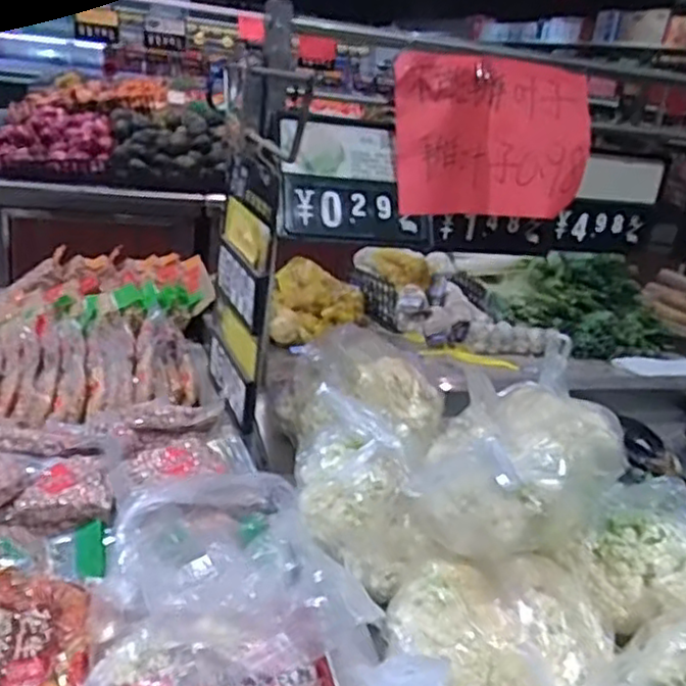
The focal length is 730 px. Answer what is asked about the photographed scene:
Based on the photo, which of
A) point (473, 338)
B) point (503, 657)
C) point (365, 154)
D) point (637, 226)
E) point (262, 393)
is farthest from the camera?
point (473, 338)

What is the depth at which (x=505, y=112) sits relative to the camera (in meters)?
0.992

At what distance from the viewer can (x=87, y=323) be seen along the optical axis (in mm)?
1424

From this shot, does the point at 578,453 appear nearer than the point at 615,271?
Yes

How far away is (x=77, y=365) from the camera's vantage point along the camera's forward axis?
48.35 inches

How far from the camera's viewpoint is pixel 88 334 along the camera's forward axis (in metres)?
1.367

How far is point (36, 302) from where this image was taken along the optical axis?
1547 millimetres

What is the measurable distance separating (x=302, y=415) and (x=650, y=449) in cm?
56.8

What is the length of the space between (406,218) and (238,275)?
0.752ft

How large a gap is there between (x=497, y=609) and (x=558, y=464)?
0.143 m

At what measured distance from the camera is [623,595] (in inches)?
28.36

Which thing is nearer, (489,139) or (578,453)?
(578,453)

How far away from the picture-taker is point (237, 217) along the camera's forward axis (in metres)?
0.932

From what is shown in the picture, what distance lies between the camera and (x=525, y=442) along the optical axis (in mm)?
664

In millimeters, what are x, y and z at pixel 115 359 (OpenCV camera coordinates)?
(-392, 29, 1267)

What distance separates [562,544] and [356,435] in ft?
0.794

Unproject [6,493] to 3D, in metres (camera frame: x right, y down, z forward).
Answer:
(-0.377, 0.169, 0.823)

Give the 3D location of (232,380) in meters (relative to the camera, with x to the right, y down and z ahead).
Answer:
(-0.145, 0.049, 0.961)

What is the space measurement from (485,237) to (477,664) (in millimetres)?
628

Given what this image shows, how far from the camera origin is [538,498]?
66.1 cm

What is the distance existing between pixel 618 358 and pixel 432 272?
459 mm

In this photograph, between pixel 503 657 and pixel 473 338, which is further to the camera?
pixel 473 338

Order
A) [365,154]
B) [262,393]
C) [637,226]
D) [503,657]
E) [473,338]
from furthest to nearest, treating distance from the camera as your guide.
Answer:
[473,338] → [637,226] → [262,393] → [365,154] → [503,657]
